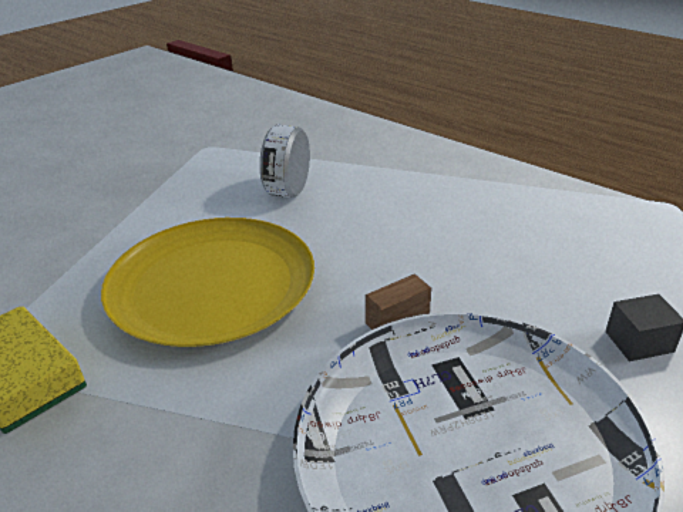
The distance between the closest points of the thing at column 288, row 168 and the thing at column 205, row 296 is 2.1in.
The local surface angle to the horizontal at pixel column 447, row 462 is 0°.
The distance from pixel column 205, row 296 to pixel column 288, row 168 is 7.4in.
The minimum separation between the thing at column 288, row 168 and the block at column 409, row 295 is 8.6in.
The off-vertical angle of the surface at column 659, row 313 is 90°.
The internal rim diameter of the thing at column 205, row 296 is 7.8in.
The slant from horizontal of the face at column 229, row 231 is 24°.
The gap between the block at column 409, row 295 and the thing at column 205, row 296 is 2.4in.
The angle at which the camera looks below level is 36°.
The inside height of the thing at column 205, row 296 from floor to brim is 0.6in.
